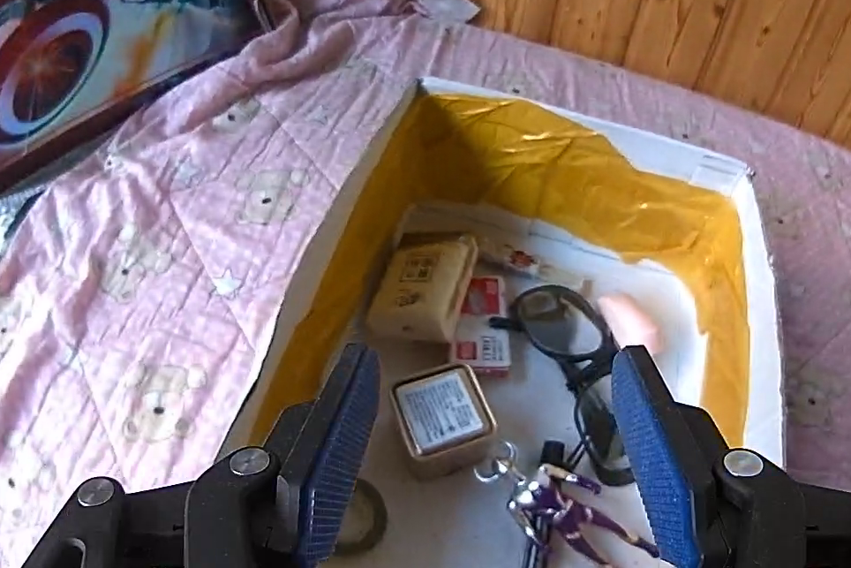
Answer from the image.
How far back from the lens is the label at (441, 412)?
266 mm.

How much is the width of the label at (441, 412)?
37 mm.

